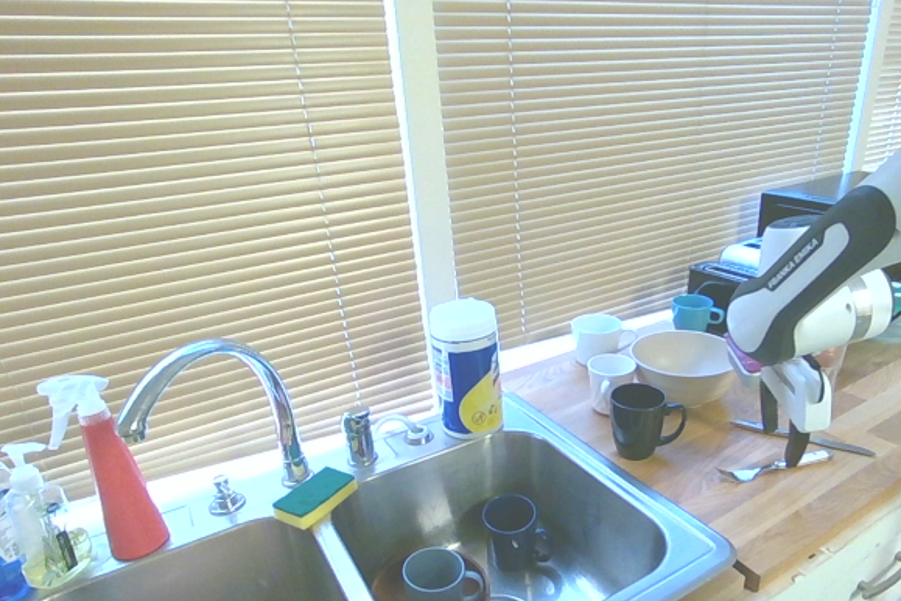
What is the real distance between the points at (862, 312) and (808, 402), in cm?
14.5
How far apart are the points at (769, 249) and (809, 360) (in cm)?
14.7
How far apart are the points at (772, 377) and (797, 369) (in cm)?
7.6
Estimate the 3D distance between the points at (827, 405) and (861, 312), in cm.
14.8
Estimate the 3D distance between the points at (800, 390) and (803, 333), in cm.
13.7
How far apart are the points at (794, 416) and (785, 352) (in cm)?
17.0
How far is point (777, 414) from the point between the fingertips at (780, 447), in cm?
5.1
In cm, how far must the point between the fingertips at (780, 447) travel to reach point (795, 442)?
7.7
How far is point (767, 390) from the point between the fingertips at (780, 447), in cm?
8.7
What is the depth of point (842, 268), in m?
0.539
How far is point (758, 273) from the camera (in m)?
0.772
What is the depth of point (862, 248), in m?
0.516
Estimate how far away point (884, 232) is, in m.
0.502
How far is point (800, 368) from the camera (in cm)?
77.2
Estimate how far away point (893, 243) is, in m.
0.505
